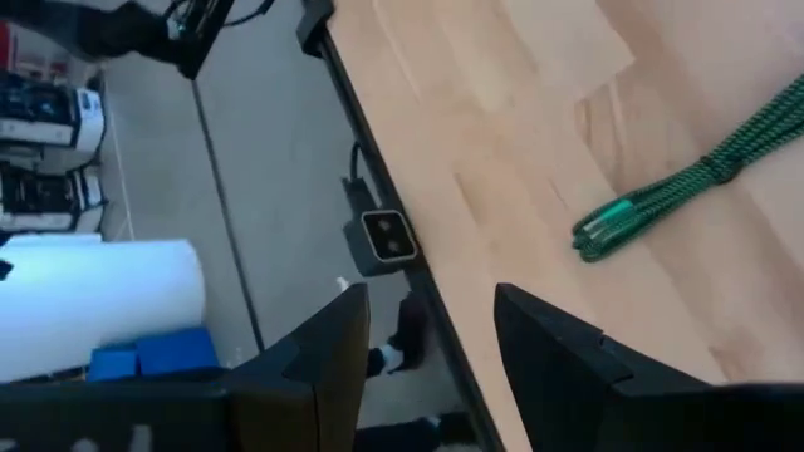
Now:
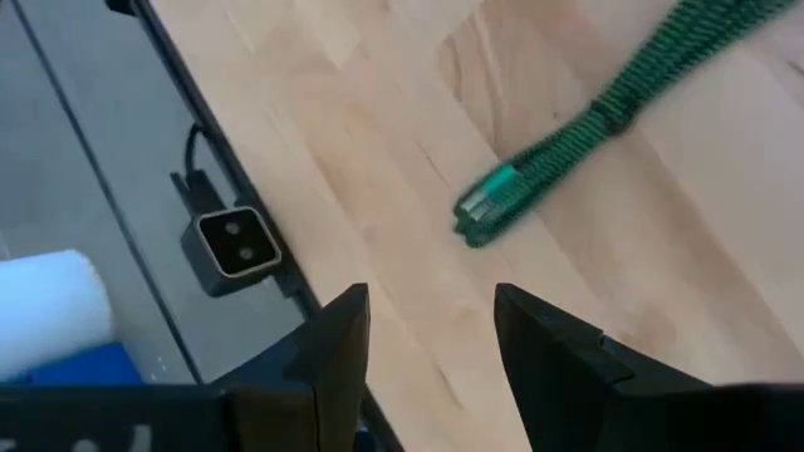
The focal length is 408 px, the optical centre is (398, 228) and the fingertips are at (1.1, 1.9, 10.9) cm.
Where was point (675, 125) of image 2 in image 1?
[776, 182]
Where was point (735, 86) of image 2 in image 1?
out of view
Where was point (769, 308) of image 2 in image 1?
out of view
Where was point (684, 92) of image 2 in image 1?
[785, 157]
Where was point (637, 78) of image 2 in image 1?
[742, 142]
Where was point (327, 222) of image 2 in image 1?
[458, 231]
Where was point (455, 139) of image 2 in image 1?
[580, 176]
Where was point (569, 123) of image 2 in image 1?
[681, 171]
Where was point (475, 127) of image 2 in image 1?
[598, 168]
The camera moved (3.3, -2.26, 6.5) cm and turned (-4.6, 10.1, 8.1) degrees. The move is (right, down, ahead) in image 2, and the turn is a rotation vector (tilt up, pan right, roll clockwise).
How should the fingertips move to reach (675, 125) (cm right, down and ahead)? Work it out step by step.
Same point in image 1: (776, 182)
Lens distortion: small
Corrected for the turn = (776, 182) rotated by (4.6, -10.1, -8.1) degrees = (654, 114)
Disparity in x = 654 - 675 = -21 px
Pixels from centre = 654 - 398 = 256 px
Depth = (focal length × move right - pixels from centre × move ahead) / disparity = (408 × 3.3 - 256 × 6.5) / (-21) = (1346.4 - 1664) / (-21) = -317.6 / (-21) = 15.1 cm
Right of the camera ≈ 10.4 cm
Down from the camera ≈ -3.9 cm
Offset = (right, down, depth) - fingertips = (10.4, -3.9, 15.1) - (1.1, 1.9, 10.9) = (9.3, -5.8, 4.2) cm
Is that point where the fingertips would close? no
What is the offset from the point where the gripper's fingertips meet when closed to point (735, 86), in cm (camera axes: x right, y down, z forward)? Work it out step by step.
Same point in image 1: out of view, so can't triangulate
Depth by eye ≈ 14.3 cm
Right of the camera ≈ 12.0 cm
Down from the camera ≈ -5.1 cm
Offset = (right, down, depth) - fingertips = (12.0, -5.1, 14.3) - (1.1, 1.9, 10.9) = (10.9, -7.0, 3.4) cm
Is that point where the fingertips would close? no
